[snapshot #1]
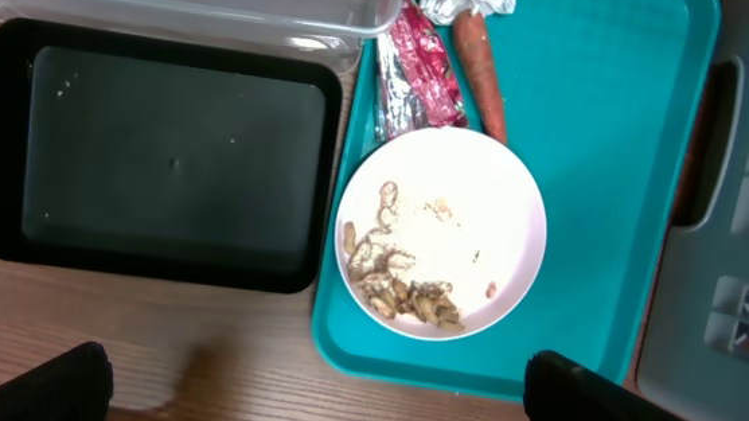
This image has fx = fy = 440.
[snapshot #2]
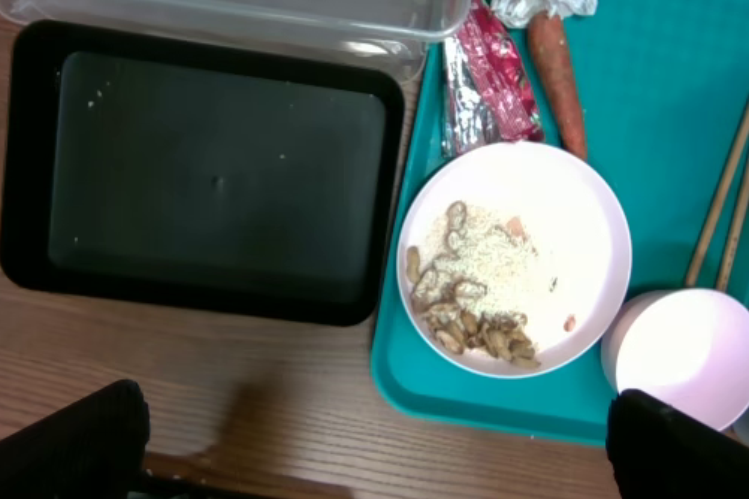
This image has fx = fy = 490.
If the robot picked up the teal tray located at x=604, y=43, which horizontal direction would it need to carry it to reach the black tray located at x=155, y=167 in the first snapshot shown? Left.
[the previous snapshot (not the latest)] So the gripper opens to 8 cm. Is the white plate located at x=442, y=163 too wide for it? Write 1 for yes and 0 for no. 1
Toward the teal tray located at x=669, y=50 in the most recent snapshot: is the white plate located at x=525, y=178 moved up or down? Up.
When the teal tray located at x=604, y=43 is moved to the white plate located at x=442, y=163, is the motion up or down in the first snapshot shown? Down.
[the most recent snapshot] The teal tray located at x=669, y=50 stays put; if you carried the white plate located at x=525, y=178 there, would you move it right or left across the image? Right.
